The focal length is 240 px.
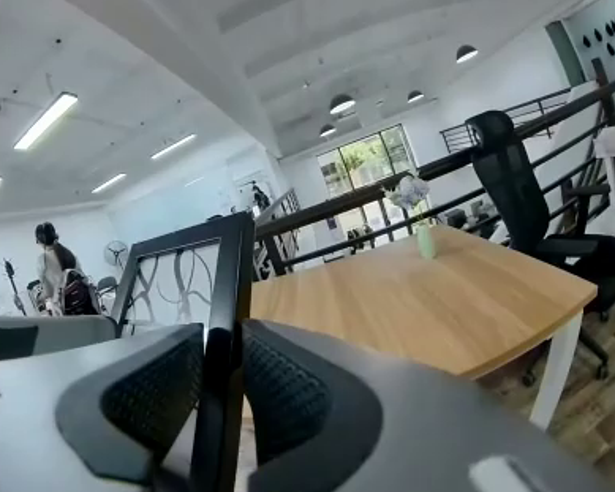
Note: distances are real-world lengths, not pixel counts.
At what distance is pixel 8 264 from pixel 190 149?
16.163 feet

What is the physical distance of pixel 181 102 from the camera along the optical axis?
4009mm

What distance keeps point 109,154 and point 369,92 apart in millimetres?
7503

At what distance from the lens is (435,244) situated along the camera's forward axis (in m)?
0.979

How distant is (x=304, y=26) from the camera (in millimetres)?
3197

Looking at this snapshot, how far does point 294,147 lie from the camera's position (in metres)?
6.744

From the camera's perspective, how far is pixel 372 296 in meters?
0.805

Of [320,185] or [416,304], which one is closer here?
[416,304]

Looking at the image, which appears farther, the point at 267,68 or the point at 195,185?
the point at 195,185

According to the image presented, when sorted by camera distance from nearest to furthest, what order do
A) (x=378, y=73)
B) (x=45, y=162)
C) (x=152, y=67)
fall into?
(x=152, y=67)
(x=45, y=162)
(x=378, y=73)

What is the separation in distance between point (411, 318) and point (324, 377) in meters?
0.634

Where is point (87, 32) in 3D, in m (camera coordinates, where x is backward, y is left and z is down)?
(-1.243, 2.273, -2.403)

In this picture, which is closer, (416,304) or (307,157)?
(416,304)

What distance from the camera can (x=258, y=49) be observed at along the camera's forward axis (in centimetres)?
333.5

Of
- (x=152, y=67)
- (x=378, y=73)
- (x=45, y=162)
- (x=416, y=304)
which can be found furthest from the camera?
(x=378, y=73)

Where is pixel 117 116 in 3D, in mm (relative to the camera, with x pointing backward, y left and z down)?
(-3202, 3560, -2515)

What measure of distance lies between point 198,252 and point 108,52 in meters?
3.780

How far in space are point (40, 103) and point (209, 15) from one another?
2.882 metres

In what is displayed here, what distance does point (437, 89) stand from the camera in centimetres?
647.0

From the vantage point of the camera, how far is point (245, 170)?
5.705m

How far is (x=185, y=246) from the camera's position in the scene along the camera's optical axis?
14.4cm

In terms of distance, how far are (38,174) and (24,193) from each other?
600mm

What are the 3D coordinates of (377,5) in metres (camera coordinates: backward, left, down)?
(-3.267, -1.664, -4.219)
